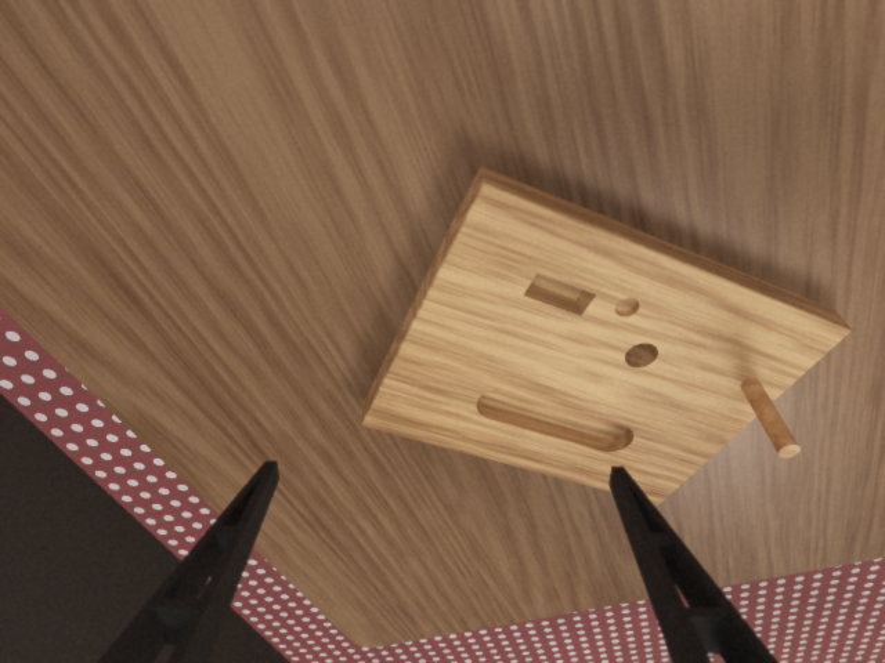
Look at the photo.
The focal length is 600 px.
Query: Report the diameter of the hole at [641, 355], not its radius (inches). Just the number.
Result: 0.4
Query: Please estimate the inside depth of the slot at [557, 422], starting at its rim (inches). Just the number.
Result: 0.3
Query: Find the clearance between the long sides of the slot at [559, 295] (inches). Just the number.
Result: 0.4
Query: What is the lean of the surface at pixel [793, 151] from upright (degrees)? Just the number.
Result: 90
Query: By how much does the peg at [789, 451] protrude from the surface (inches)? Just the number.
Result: 1.2
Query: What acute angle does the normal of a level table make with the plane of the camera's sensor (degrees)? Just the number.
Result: 51
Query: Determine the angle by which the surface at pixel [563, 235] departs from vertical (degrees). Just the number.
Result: 90
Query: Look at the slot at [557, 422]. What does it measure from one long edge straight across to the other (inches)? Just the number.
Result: 0.6
